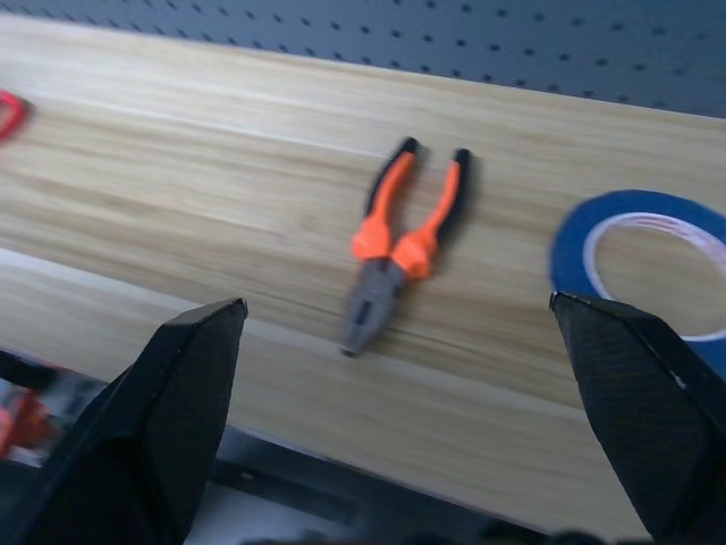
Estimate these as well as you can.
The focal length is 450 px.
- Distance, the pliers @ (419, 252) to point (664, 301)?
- Approx. 5.0 inches.
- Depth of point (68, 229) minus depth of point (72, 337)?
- Approx. 1.5 inches.
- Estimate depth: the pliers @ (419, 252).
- Approx. 9.0 inches.
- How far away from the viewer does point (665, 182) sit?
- Approx. 10.6 inches.
